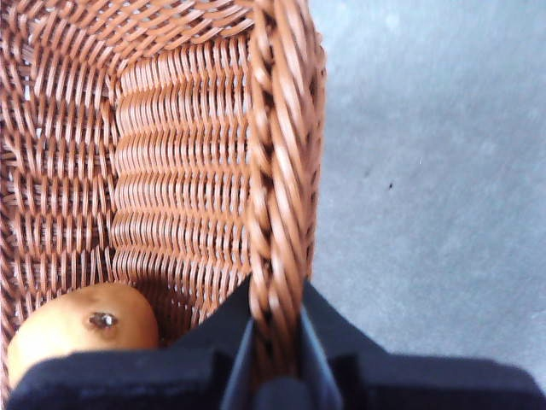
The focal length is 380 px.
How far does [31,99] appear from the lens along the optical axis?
0.667 feet

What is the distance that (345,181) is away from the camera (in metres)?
0.362

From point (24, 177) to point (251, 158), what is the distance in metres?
0.171

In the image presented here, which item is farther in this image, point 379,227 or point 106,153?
point 379,227

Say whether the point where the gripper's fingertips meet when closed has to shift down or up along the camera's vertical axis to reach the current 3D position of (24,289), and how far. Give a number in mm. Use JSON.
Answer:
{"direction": "down", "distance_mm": 20}

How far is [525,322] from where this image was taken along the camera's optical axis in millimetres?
288

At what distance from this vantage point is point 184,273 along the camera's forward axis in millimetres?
188

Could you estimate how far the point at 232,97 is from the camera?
182 millimetres

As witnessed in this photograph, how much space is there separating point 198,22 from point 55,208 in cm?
12.8

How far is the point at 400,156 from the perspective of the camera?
13.82 inches

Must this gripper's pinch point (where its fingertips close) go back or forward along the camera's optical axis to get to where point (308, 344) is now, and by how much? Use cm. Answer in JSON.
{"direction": "back", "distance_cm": 4.6}

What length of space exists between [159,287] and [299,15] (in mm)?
154

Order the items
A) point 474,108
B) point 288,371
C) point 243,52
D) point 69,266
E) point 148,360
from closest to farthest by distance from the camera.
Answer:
point 148,360
point 288,371
point 243,52
point 69,266
point 474,108

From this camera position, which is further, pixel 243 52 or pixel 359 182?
pixel 359 182

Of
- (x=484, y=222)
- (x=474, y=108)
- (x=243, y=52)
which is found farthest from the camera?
(x=474, y=108)

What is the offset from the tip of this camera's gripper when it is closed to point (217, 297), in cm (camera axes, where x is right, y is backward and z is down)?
(-2.8, -4.4, 1.7)

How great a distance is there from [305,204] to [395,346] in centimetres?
26.2

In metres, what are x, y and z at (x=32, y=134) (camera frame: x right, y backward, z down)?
(-0.132, -0.206, -0.037)

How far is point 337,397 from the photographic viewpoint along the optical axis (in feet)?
0.220

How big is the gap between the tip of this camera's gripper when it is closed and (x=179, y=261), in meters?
0.075

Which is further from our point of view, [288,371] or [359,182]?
[359,182]

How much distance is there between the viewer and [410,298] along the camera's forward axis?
1.040 feet

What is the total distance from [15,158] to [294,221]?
18.3cm

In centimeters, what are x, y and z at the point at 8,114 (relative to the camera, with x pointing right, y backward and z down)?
(-13.9, -19.7, -4.5)

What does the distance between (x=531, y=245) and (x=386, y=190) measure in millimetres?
118

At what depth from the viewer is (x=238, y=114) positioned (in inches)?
7.01

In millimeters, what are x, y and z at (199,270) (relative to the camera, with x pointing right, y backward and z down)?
(-38, -184, 32)
